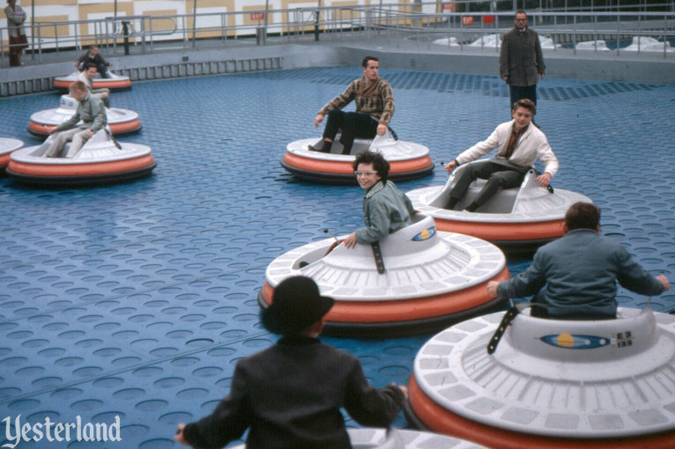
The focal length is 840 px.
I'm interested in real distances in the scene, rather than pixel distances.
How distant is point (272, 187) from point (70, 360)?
4.30 m

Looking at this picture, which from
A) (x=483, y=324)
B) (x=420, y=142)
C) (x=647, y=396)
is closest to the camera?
(x=647, y=396)

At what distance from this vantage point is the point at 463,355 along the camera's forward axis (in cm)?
380

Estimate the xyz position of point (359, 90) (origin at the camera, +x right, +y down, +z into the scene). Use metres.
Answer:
(0.22, -1.36, 8.48)

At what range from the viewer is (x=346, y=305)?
4672 millimetres

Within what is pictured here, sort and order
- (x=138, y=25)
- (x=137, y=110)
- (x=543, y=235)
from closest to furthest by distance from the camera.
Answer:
(x=543, y=235) < (x=137, y=110) < (x=138, y=25)

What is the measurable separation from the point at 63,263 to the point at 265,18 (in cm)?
1652

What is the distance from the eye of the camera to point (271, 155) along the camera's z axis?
10195 mm

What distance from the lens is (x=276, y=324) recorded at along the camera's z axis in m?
2.29

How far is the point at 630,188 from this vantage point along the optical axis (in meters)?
7.78

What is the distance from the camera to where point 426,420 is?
11.3 ft

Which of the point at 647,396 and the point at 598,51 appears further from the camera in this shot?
the point at 598,51

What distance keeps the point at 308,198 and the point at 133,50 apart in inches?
558

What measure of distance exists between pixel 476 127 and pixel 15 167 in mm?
5915

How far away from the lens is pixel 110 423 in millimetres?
3781

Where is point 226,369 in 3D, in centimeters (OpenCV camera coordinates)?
(-58, 75, 435)

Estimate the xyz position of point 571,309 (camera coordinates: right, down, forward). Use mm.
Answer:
(964, 350, 3453)

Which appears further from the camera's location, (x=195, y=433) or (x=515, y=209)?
(x=515, y=209)

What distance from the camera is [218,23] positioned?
23.9 metres

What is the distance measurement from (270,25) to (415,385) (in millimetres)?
18177

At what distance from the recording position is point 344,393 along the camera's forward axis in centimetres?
237

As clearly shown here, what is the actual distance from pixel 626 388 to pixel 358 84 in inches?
223
